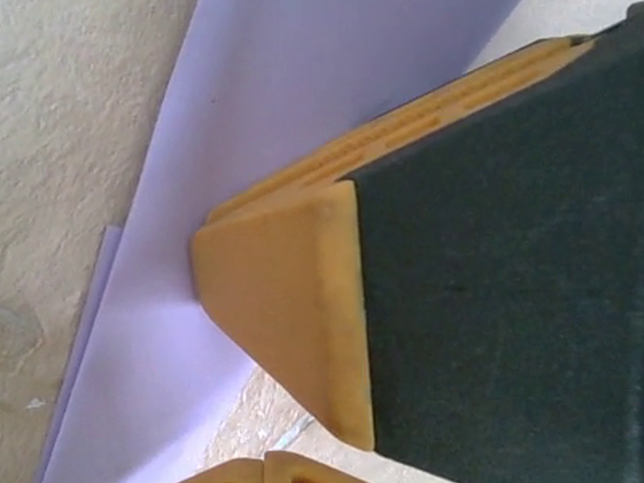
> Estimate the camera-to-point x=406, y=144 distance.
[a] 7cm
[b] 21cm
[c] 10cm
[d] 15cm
[a] 7cm
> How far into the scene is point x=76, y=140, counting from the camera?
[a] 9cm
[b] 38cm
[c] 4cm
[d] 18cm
[a] 9cm
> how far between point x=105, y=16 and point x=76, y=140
2cm.
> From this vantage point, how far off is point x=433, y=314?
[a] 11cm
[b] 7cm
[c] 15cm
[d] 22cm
[b] 7cm
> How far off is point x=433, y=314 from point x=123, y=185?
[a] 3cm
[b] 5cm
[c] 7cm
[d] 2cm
[b] 5cm
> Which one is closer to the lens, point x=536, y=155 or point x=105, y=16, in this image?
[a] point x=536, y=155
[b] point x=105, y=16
[a] point x=536, y=155
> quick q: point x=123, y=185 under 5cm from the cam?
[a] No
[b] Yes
[a] No
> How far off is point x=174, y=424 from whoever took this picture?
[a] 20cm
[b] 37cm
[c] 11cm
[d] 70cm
[c] 11cm
